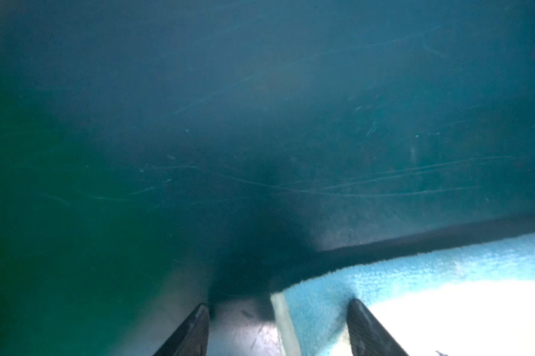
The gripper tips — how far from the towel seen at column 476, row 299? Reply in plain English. Right now, the towel is 10.3 cm from the gripper tips.
